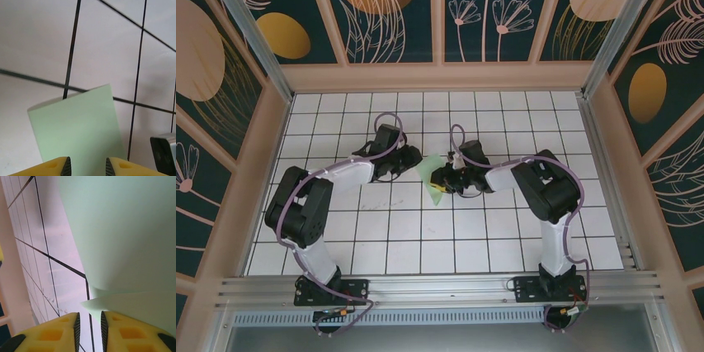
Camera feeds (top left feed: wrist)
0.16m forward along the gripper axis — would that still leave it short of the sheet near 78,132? Nope
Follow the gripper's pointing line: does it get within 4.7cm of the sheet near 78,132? Yep
